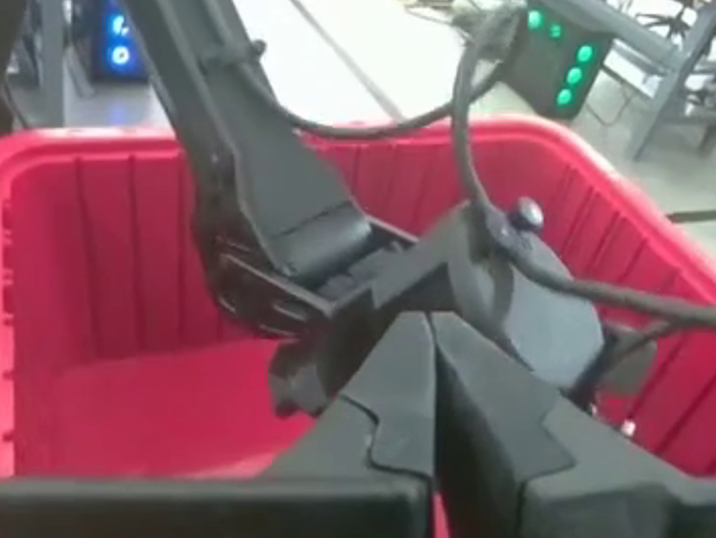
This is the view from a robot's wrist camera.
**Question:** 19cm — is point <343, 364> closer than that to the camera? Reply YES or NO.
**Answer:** NO

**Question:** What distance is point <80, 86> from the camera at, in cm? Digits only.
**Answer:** 261.0

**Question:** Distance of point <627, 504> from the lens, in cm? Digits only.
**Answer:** 4.6

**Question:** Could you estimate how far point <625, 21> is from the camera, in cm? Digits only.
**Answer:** 343.2

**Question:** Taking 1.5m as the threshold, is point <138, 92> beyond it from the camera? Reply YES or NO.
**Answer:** YES

